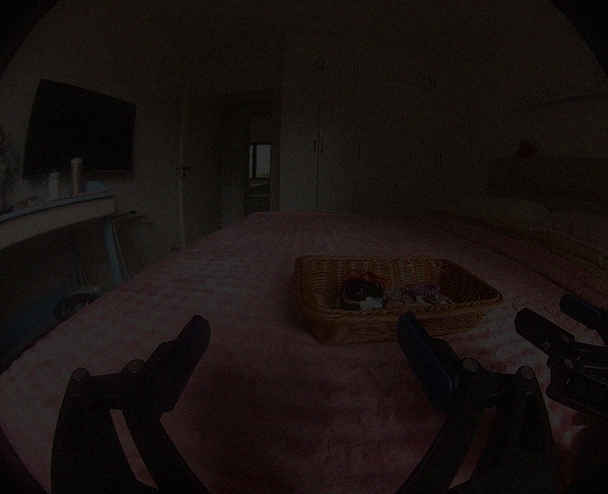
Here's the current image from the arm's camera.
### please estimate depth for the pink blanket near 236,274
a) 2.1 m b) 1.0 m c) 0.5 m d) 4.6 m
c) 0.5 m

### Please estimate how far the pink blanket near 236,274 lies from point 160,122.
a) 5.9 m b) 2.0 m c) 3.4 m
b) 2.0 m

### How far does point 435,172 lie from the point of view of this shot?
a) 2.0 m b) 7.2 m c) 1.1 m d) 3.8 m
a) 2.0 m

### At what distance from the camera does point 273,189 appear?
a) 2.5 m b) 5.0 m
a) 2.5 m

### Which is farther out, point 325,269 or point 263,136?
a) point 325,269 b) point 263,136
b) point 263,136

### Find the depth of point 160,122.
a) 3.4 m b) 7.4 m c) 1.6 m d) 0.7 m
c) 1.6 m

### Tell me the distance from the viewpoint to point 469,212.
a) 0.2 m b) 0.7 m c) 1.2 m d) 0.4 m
c) 1.2 m

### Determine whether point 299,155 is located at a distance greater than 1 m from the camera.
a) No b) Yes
b) Yes

